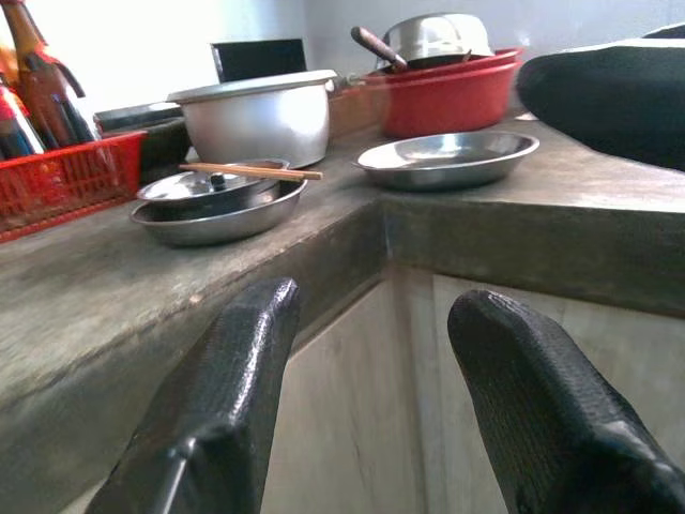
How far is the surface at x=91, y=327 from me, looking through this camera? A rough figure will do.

Approx. 27 centimetres

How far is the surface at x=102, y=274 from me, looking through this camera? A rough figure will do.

Approx. 35 centimetres

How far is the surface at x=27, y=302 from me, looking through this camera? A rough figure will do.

Approx. 32 centimetres

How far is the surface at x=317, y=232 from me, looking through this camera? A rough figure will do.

Approx. 37 centimetres

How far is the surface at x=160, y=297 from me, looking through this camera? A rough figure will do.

Approx. 29 centimetres

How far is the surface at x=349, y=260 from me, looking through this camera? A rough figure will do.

Approx. 42 centimetres

